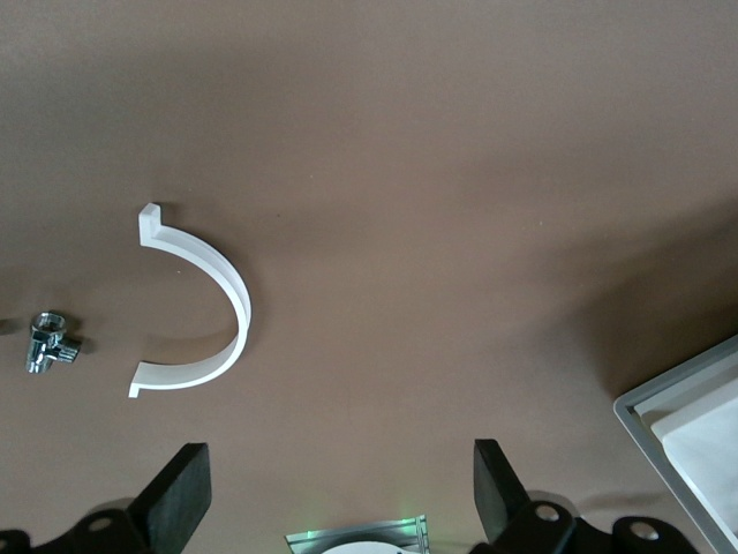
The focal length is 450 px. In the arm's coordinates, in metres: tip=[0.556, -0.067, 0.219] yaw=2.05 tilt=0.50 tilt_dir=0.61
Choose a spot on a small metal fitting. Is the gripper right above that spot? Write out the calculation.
Small metal fitting: at (46, 344)
Where the gripper would land: (337, 203)
Offset right in the picture ≈ -0.259 m
Offset up in the picture ≈ -0.110 m
Picture right, in the arm's axes = (cos(yaw), sin(yaw)) = (cos(2.05), sin(2.05)) = (-0.461, 0.887)
Picture up, in the arm's axes = (-sin(yaw), cos(yaw)) = (-0.887, -0.461)
Move = offset right * picture right + offset up * picture up = -0.259 * (-0.461, 0.887) + (-0.110) * (-0.887, -0.461) = (0.217, -0.179) m
Goal = tip + move = (0.556, -0.067) + (0.217, -0.179) = (0.773, -0.246) m
Length of the move = sqrt(0.217^2 + (-0.179)^2) = 0.281 m
Lined up (within 0.02 m)? 0.281 >= 0.02, so no
